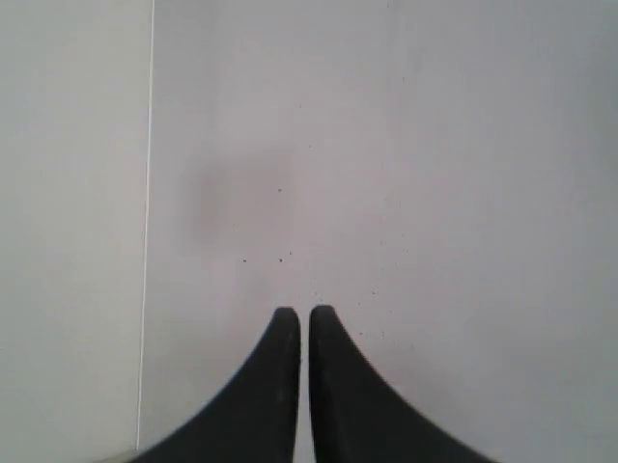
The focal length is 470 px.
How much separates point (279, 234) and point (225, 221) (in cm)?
14.9

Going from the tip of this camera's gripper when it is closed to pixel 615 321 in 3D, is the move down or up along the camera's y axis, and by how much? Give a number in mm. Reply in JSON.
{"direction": "down", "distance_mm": 106}

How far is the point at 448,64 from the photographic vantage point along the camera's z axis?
2.455 feet

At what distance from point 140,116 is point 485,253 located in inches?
33.35

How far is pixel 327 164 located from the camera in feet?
2.866

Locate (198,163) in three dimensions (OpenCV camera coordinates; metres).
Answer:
(-0.245, -0.105, 1.072)

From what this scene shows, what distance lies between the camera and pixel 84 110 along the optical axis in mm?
1030

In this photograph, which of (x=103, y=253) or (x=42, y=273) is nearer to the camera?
(x=42, y=273)

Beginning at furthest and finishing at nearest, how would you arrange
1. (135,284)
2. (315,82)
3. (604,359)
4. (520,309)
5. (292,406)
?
(135,284), (315,82), (520,309), (604,359), (292,406)

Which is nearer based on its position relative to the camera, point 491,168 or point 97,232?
point 491,168

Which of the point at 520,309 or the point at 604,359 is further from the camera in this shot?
the point at 520,309

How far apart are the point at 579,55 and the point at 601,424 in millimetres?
474

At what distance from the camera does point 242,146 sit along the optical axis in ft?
3.277

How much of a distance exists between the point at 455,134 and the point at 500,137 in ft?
0.221

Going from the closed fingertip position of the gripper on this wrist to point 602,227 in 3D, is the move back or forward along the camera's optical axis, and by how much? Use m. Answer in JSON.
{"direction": "forward", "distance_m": 0.490}

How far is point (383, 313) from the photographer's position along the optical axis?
2.561 ft

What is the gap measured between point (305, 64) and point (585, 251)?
0.574 m

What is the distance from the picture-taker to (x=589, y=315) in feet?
2.002

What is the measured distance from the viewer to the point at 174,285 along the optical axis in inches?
42.53

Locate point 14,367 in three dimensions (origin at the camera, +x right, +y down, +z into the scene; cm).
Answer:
(-55.6, 30.1, 91.2)

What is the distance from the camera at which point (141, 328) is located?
3.732 feet

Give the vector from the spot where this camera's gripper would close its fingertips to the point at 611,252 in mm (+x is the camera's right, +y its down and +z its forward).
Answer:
(381, 21, 481)

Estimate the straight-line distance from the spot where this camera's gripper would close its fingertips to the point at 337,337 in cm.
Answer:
2.3

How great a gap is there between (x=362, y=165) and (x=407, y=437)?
2.555 feet

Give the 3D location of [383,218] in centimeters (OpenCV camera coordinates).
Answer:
(12.8, 1.4, 79.8)

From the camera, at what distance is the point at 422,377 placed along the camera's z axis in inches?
28.79

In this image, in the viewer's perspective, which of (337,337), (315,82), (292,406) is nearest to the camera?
(292,406)
